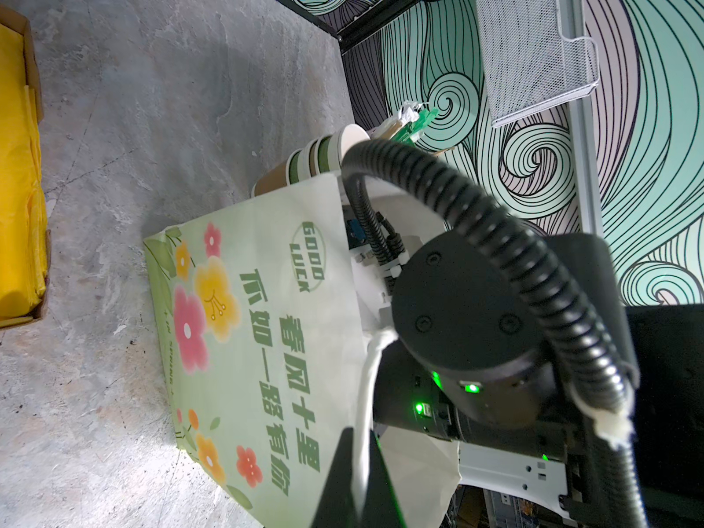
closer: the spot at (136, 451) or the pale green flowered paper bag at (257, 320) - The pale green flowered paper bag at (257, 320).
depth order the spot at (159, 156) vs the spot at (562, 118) - farther - The spot at (562, 118).
the spot at (295, 140) vs the spot at (8, 54) nearer - The spot at (8, 54).
